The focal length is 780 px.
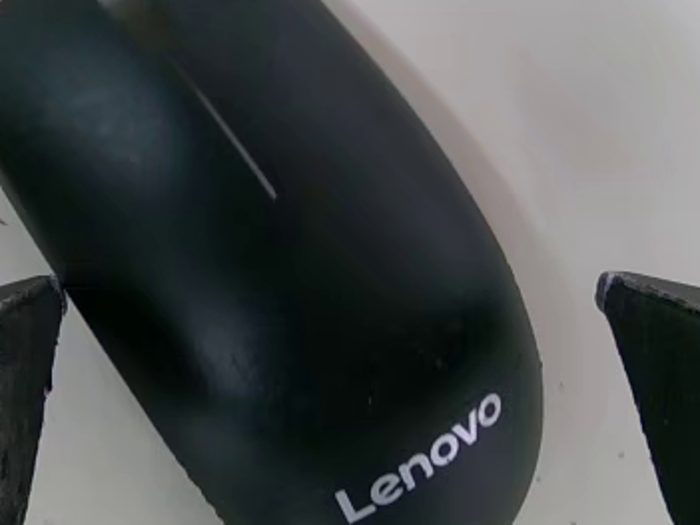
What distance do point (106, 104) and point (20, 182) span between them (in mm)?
17

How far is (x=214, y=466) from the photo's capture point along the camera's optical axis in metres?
0.10

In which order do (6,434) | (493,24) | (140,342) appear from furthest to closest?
(493,24), (140,342), (6,434)

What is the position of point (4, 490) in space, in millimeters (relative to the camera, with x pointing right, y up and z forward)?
(-35, -23, 75)

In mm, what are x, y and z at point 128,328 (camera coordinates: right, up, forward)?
(-29, -9, 98)

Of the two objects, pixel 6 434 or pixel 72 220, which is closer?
pixel 6 434

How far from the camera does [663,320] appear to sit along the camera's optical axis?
9.2 centimetres

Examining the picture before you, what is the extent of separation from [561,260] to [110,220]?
0.07 m

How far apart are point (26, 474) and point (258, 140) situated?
5.0 centimetres

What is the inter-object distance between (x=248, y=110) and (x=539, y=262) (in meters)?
0.05

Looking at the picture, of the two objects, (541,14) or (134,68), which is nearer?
(134,68)

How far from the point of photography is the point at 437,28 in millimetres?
129

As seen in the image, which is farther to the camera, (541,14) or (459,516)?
(541,14)

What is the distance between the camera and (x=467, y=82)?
0.13 m

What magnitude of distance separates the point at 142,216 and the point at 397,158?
3.6 centimetres

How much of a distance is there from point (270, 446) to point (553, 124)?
0.07 m

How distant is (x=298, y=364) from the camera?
0.317 ft

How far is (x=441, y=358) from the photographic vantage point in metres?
0.10

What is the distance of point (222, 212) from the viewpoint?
9.9cm

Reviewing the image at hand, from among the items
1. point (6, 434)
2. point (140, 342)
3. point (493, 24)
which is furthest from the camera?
point (493, 24)

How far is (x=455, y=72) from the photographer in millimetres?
128

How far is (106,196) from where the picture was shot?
0.10 m

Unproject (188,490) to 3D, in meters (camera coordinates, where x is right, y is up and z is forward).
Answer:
(-0.023, -0.032, 0.108)
